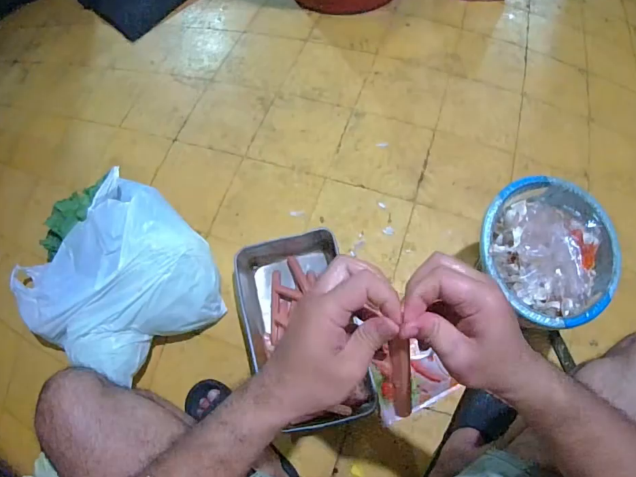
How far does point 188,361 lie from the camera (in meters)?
0.776

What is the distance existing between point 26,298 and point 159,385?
343 mm

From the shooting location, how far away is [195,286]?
0.726 metres

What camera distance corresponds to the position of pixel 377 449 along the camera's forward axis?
697 mm

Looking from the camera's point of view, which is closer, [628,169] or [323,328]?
[323,328]

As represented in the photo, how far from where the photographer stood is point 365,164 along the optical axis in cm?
90.4

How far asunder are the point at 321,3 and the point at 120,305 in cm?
92.0

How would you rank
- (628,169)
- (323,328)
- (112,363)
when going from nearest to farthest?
(323,328)
(112,363)
(628,169)

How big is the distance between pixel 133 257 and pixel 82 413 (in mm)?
402

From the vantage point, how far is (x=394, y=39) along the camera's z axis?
103.8 cm

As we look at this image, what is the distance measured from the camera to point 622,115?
893 mm

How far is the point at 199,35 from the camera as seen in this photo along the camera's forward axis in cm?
110.3

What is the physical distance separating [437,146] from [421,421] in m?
0.587

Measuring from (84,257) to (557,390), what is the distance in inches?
30.70

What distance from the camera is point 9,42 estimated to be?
48.58 inches

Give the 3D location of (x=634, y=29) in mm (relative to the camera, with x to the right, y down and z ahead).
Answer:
(1060, -730, 1002)

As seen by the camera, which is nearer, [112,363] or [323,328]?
[323,328]

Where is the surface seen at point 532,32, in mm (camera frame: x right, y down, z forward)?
(612, -609, 1011)

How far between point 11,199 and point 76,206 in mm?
370

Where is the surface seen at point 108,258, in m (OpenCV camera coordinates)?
(-0.391, 0.035, 0.717)

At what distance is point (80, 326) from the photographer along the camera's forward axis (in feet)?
2.224

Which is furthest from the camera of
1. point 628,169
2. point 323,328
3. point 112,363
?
point 628,169
